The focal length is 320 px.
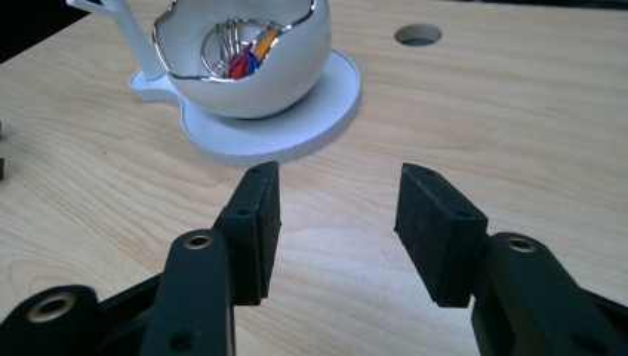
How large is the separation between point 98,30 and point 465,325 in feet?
1.990

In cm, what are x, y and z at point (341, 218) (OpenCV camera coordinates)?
(1.9, 2.7, 21.6)

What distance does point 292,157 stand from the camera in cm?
25.3

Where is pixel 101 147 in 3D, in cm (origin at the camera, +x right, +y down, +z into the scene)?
(-20.3, -2.9, 30.6)

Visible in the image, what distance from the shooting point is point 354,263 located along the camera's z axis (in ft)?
0.642

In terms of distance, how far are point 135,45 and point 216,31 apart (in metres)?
0.089

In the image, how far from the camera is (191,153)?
280 mm

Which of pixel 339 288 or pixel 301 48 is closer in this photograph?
pixel 339 288

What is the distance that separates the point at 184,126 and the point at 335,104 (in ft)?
0.438

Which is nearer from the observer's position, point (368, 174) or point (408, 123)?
point (368, 174)

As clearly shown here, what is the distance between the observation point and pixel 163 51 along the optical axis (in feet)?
0.799

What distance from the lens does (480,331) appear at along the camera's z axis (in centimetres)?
6.9

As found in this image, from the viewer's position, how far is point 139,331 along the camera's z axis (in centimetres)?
6.1

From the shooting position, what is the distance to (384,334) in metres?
0.169

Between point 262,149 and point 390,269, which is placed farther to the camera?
point 262,149

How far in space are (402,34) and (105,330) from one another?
1.275 ft

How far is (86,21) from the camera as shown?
0.524 m

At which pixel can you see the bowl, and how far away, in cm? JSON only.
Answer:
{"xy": [245, 63], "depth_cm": 28.1}
